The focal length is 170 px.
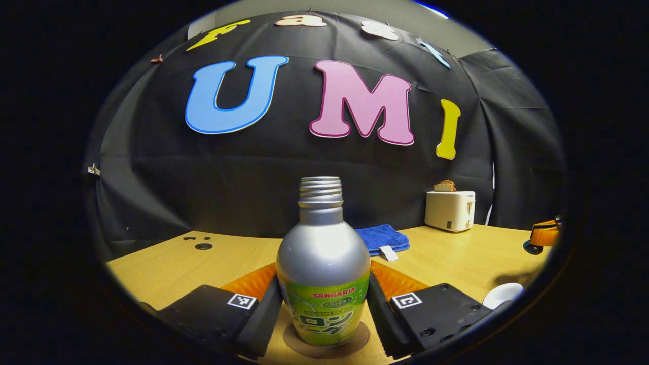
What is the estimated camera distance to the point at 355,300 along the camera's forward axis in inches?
3.07

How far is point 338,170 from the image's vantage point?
476 millimetres

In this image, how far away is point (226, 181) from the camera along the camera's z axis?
16.37 inches

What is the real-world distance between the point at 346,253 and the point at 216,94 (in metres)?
0.561

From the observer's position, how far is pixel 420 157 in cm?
52.8

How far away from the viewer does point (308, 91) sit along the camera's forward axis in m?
0.401

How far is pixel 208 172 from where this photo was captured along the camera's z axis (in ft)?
1.298

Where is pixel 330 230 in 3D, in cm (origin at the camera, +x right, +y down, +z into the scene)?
(0.4, 2.9, 8.7)

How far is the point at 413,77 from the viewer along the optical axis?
443 mm

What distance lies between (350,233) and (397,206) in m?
0.544

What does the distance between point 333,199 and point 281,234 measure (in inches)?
18.66

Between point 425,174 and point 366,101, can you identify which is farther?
point 425,174

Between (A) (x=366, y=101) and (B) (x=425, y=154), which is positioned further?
(B) (x=425, y=154)

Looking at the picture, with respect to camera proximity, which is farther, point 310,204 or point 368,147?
point 368,147

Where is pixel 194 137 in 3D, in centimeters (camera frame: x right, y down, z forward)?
(-39.0, -16.5, 35.8)

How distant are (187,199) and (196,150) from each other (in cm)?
18.8

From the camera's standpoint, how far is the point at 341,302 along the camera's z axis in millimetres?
73
